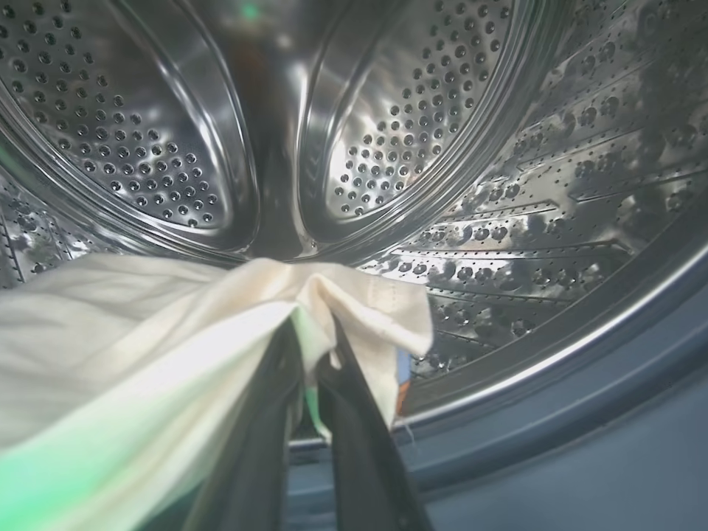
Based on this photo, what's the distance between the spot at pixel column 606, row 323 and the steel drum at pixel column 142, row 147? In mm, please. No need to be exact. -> approximately 371 millimeters
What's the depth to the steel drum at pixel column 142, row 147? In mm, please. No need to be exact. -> approximately 324 millimeters
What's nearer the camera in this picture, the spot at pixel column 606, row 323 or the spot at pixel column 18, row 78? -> the spot at pixel column 606, row 323
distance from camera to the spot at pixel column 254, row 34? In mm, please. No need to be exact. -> approximately 285 millimeters
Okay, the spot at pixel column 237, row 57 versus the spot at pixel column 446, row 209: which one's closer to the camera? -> the spot at pixel column 237, row 57
